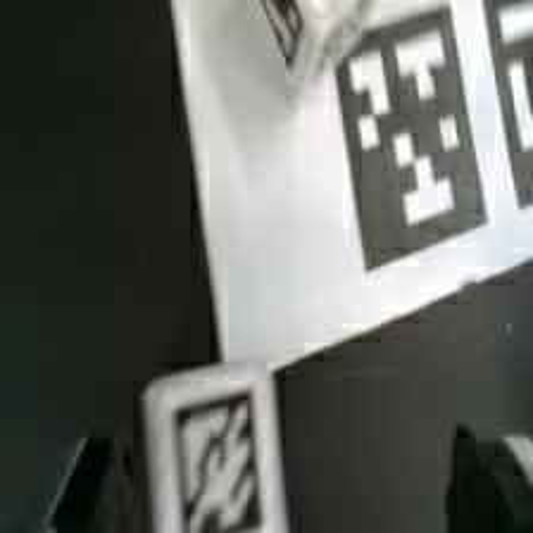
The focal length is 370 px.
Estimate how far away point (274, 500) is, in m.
0.091
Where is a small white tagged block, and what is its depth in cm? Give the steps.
Location: (212, 443)
Endpoints: (147, 457), (278, 446)
Size in pixels = √((278 − 147)² + (457 − 446)²) = 131 px
Real size ≈ 3.1 cm
Depth = focal length × real size ÷ size in pixels = 370 × 3.1 ÷ 131 = 8.8 cm
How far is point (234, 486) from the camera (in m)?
0.090
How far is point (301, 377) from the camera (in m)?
0.123
